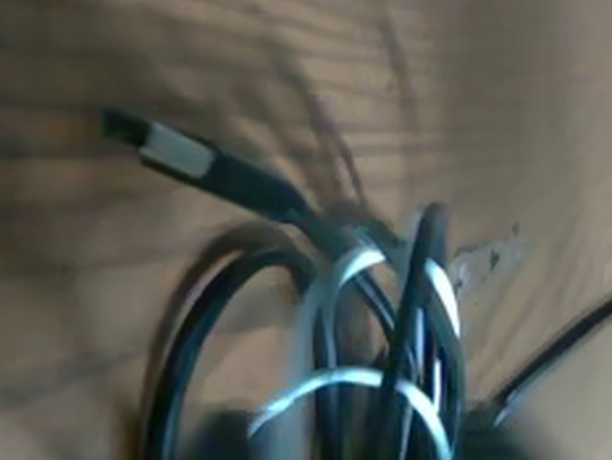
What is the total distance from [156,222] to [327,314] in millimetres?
57

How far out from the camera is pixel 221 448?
0.271 ft

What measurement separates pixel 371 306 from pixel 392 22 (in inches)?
2.75

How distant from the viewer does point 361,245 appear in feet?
0.647

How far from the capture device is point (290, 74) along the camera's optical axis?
16.8cm

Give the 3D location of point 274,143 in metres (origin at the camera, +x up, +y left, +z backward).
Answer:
(0.017, 0.006, -0.166)

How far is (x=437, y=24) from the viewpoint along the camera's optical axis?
0.234m

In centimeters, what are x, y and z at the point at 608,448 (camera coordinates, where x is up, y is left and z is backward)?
(-15.1, -21.0, -59.6)

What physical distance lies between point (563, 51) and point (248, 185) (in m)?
0.260

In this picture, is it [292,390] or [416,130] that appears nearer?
[292,390]

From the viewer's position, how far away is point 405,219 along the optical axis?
0.229m

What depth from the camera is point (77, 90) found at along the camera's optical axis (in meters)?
0.119

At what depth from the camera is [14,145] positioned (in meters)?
0.111

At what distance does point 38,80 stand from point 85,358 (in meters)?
0.041

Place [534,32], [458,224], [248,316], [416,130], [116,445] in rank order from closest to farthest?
1. [116,445]
2. [248,316]
3. [416,130]
4. [458,224]
5. [534,32]

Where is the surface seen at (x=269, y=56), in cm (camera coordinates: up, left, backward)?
(3.3, 0.7, -16.1)

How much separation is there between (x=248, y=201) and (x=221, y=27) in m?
0.032

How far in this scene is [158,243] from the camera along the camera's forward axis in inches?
5.48

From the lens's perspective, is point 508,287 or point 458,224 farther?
point 508,287

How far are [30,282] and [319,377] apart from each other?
0.081 m

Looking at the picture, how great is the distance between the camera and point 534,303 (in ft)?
1.187

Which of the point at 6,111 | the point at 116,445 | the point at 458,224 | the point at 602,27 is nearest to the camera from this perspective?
the point at 6,111

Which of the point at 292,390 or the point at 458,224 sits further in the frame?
the point at 458,224
